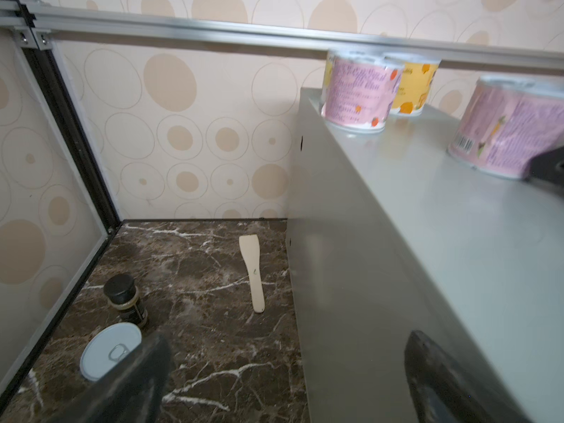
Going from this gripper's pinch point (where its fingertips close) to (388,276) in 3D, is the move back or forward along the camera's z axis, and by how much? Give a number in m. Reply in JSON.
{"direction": "forward", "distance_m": 0.044}

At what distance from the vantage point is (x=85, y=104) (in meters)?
0.517

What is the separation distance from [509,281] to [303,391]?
14.26 inches

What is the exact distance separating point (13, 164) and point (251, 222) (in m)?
0.474

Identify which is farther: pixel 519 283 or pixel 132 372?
pixel 519 283

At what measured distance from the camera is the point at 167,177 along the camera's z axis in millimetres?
633

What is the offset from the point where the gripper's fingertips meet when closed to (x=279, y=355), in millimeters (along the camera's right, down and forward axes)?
(-5, 183, 317)

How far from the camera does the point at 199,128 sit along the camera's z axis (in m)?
0.572

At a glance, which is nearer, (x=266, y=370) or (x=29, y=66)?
(x=266, y=370)

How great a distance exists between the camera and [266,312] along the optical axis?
471mm

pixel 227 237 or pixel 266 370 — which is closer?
pixel 266 370

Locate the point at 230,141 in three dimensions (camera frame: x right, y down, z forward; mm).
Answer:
(-129, -165, 598)

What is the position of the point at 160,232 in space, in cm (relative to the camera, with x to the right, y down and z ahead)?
(-31.6, 5.1, 62.5)

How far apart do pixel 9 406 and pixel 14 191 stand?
12.22 inches

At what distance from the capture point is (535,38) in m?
0.527

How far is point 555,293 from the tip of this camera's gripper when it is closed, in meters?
0.122

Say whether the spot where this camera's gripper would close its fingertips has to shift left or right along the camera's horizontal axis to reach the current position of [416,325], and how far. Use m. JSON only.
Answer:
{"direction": "right", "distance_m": 0.064}

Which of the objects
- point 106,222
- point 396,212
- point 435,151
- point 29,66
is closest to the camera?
point 396,212

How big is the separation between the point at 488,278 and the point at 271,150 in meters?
0.560

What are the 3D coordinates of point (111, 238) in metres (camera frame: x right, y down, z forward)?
(-0.442, 0.065, 0.621)

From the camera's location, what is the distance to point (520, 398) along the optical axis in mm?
71

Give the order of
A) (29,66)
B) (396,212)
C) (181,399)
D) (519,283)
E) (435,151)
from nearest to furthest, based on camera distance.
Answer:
(519,283), (396,212), (435,151), (181,399), (29,66)

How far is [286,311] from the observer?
475 millimetres

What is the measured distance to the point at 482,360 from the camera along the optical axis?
0.081 metres

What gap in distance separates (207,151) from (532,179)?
1.921 ft

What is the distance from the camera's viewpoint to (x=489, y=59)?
0.516m
